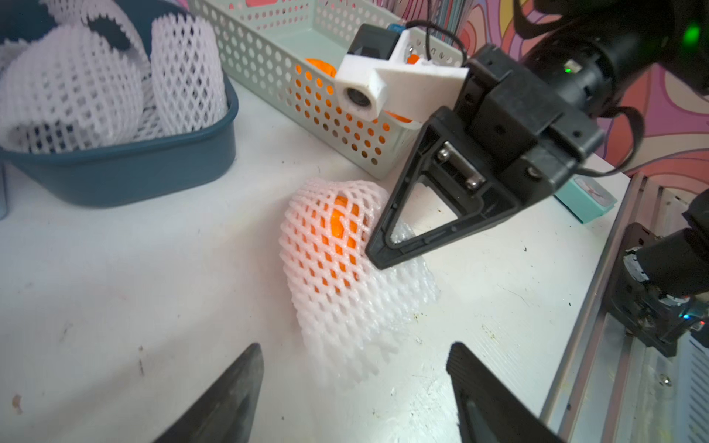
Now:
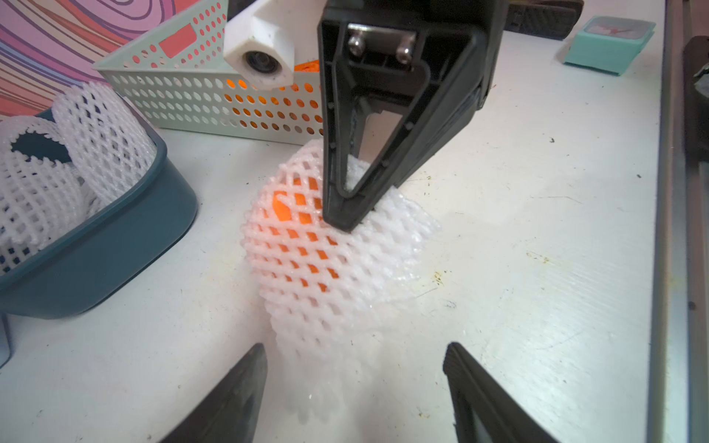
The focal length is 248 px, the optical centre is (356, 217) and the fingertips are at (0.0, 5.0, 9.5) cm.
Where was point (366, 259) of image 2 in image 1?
[385, 294]
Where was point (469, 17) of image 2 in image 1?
[519, 194]
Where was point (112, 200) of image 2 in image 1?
[175, 128]
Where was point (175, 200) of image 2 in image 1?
[223, 151]
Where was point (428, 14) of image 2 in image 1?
[496, 173]
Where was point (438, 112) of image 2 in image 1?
[475, 231]
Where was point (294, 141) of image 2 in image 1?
[335, 146]
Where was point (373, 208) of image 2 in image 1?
[403, 262]
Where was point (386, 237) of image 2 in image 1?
[404, 287]
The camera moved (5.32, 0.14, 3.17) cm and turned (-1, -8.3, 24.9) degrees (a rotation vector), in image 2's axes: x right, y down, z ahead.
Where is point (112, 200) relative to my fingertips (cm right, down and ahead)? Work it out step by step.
Match in image 1: (175, 128)
Lens distortion: small
Without the rotation = (175, 128) rotated by (1, 8.3, -24.9) degrees = (205, 202)
Parallax in x = 205 - 112 = 93 px
Pixels from centre = 205 - 356 = -151 px
Depth = (focal length * move right - pixels from centre * move ahead) / parallax = (248 * 5.32 - (-151) * 3.17) / 93 = (1319.36 - (-478.67)) / 93 = 1798.03 / 93 = 19.3 cm
Right of the camera = (x - centre x) * depth / focal length = (112 - 356) * 19.3 / 248 = -19.0 cm
Down from the camera = (y - centre y) * depth / focal length = (200 - 217) * 19.3 / 248 = -1.3 cm
From the fingertips = (right, down, depth) - fingertips = (-19.0, -1.3, 19.3) - (0.0, 5.0, 9.5) = (-19.0, -6.3, 9.8) cm
Between the fingers? no
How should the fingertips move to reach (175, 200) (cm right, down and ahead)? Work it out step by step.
Match in image 1: (223, 151)
Lens distortion: small
Without the rotation = (223, 151) rotated by (1, 8.3, -24.9) degrees = (250, 202)
Parallax in x = 250 - 175 = 75 px
Pixels from centre = 250 - 356 = -106 px
Depth = (focal length * move right - pixels from centre * move ahead) / parallax = (248 * 5.32 - (-106) * 3.17) / 75 = (1319.36 - (-336.02)) / 75 = 1655.38 / 75 = 22.1 cm
Right of the camera = (x - centre x) * depth / focal length = (175 - 356) * 22.1 / 248 = -16.1 cm
Down from the camera = (y - centre y) * depth / focal length = (200 - 217) * 22.1 / 248 = -1.5 cm
From the fingertips = (right, down, depth) - fingertips = (-16.1, -1.5, 22.1) - (0.0, 5.0, 9.5) = (-16.1, -6.5, 12.6) cm
Between the fingers? no
